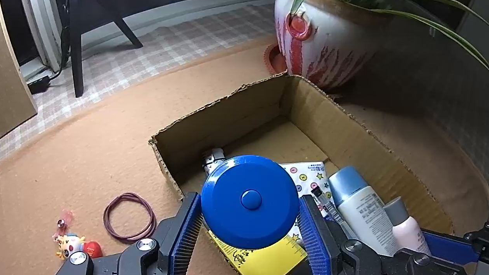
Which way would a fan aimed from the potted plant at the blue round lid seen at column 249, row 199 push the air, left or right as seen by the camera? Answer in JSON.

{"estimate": "left"}

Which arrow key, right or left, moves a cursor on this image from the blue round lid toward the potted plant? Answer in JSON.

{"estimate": "right"}

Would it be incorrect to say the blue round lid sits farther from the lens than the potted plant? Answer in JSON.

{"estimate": "yes"}

